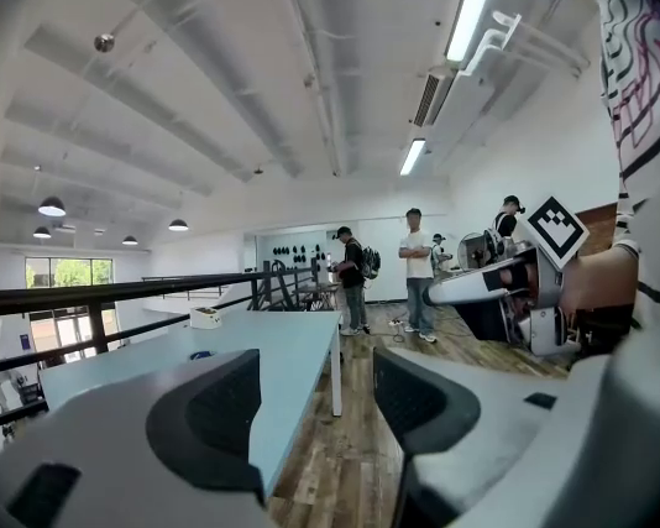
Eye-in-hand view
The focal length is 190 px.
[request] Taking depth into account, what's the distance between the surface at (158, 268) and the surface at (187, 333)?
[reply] 7.07 metres
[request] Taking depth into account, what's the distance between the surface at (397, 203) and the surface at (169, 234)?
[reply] 7.45 metres
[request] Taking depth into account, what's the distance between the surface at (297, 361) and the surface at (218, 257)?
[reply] 5.67 metres
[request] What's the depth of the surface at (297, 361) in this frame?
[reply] 0.54 metres
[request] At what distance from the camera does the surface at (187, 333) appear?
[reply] 0.76 metres
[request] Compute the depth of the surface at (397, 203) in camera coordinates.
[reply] 4.73 metres
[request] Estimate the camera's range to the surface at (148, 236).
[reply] 5.27 metres
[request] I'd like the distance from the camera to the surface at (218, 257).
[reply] 5.14 metres
